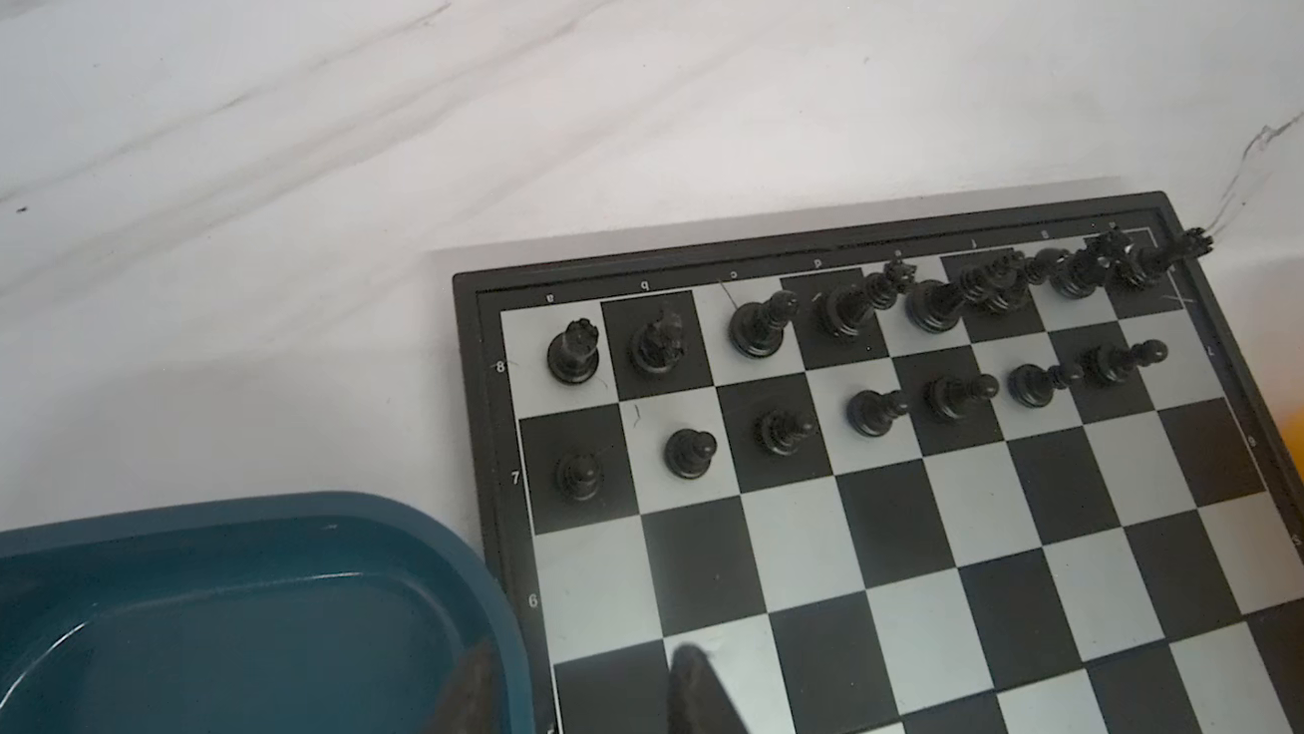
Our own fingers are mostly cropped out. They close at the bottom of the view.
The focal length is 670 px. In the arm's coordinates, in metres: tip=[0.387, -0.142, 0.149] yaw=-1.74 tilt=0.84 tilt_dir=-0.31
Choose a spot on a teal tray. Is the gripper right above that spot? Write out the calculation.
Teal tray: pixel (103, 709)
Where the gripper would land: (520, 636)
Offset right in the picture ≈ -0.120 m
Offset up in the picture ≈ -0.017 m
Picture right, in the arm's axes = (cos(yaw), sin(yaw)) = (cos(-1.74), sin(-1.74)) = (-0.168, -0.986)
Picture up, in the arm's axes = (-sin(yaw), cos(yaw)) = (0.986, -0.168)
Move = offset right × picture right + offset up × picture up = -0.120 × (-0.168, -0.986) + (-0.017) × (0.986, -0.168) = (0.003, 0.121) m
New position = tip + move = (0.387, -0.142) + (0.003, 0.121) = (0.390, -0.021) m
Distance to move = √(0.003² + 0.121²) = 0.121 m
Lined up (within 0.02 m)? 0.121 ≥ 0.02, so no
